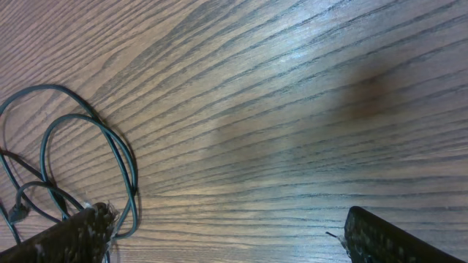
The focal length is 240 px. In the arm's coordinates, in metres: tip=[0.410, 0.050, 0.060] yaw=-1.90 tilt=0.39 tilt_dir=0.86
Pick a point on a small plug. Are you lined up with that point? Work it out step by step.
Small plug: at (18, 212)
Where the gripper would land: (269, 156)
Gap right in the image ≈ -0.322 m
Gap up in the image ≈ -0.128 m
Image right, in the arm's axes = (cos(yaw), sin(yaw)) = (cos(-1.90), sin(-1.90)) = (-0.323, -0.946)
Image up, in the arm's axes = (-sin(yaw), cos(yaw)) = (0.946, -0.323)
Move = gap right · image right + gap up · image up = -0.322 · (-0.323, -0.946) + (-0.128) · (0.946, -0.323) = (-0.017, 0.346) m
Target = tip + move = (0.410, 0.050) + (-0.017, 0.346) = (0.393, 0.396) m
Length of the move = √((-0.017)² + 0.346²) = 0.346 m
Lined up (within 0.02 m)? 0.346 ≥ 0.02, so no
